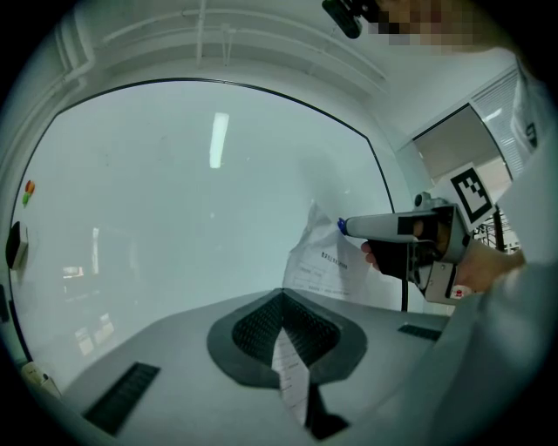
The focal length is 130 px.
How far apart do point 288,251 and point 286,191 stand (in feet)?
0.312

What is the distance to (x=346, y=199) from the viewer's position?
27.0 cm

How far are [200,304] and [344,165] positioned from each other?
15.44 inches

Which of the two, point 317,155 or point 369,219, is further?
point 317,155

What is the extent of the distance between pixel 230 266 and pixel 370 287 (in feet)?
0.976

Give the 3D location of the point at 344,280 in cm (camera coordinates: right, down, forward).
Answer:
(11.1, 10.0, 20.0)

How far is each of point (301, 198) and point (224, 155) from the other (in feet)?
0.458

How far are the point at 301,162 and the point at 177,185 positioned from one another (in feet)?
0.686

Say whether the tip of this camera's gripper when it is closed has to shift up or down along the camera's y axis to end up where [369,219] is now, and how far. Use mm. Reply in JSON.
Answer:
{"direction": "up", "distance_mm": 55}

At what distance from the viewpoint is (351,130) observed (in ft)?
1.275

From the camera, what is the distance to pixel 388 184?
1.379 ft

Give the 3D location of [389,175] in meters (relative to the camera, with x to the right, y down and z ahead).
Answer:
(0.475, -0.201, 0.456)

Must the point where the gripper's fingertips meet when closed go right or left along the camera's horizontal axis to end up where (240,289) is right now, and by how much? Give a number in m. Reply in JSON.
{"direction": "left", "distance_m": 0.057}

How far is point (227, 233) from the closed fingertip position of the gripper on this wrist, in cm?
9.6

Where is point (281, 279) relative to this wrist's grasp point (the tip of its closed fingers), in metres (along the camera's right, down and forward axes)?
(-0.006, 0.025, 0.061)

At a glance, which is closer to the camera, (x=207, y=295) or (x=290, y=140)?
(x=207, y=295)

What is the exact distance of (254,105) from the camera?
0.226 metres

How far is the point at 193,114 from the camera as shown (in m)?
0.167

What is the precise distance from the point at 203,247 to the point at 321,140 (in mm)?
333

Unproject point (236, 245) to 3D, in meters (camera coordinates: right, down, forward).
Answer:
(-0.054, 0.030, 0.159)

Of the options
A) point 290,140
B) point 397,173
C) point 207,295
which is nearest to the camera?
point 207,295

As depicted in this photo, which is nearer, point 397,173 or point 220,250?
point 220,250

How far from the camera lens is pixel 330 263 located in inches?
7.58

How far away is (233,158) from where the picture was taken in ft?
0.597

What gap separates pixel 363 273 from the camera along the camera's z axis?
0.760ft

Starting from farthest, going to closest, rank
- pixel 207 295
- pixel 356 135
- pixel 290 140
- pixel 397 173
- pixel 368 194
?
pixel 397 173
pixel 356 135
pixel 368 194
pixel 290 140
pixel 207 295

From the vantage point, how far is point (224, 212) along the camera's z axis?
0.161 meters
